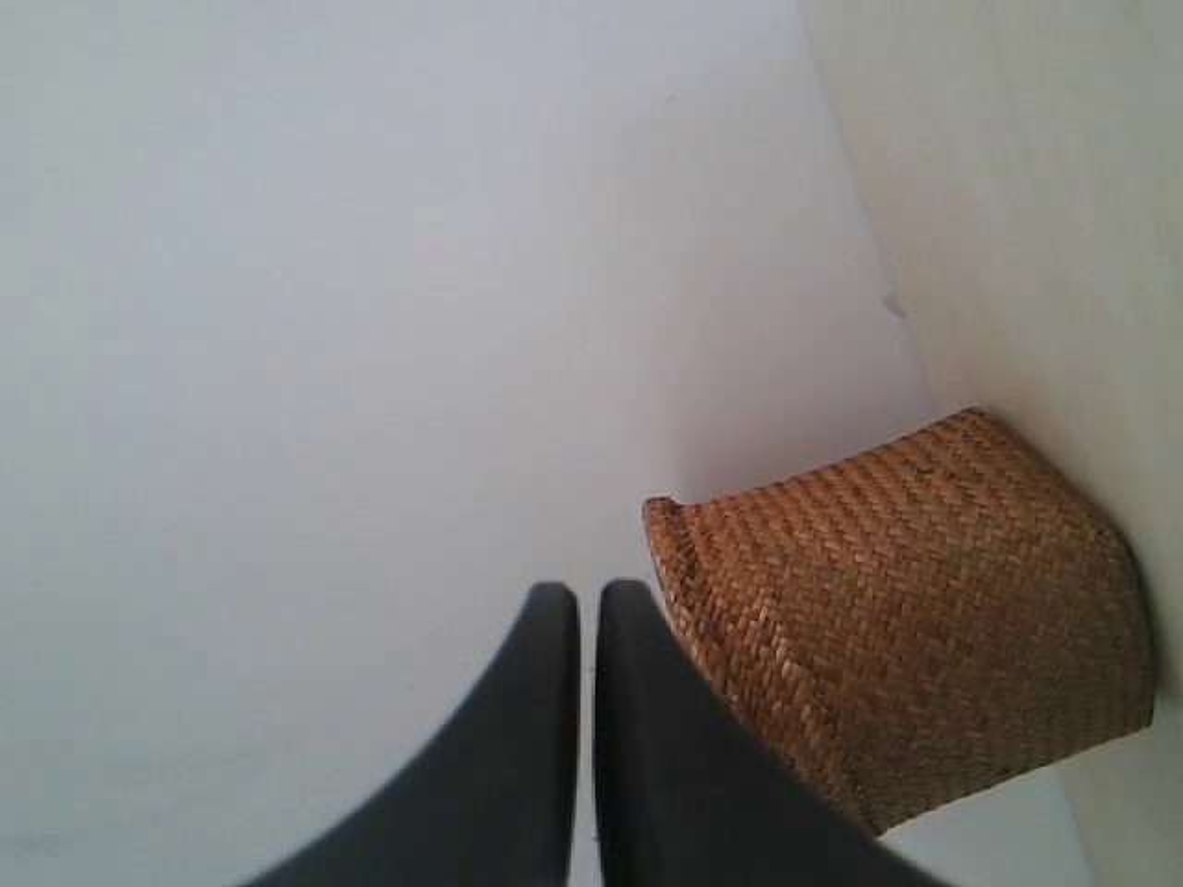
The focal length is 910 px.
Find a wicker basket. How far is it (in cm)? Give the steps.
Pixel: (917, 614)
Edge pixels: (864, 455), (961, 794)
Size in the image = sqrt((961 - 864)**2 + (794 - 455)**2) = 353 px
Actual size ~ 19.7 cm
Depth = focal length * actual size / size in the image = 910 * 19.7 / 353 = 50.8 cm
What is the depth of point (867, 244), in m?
0.65
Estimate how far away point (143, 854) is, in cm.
77.7
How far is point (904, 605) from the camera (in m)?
0.50
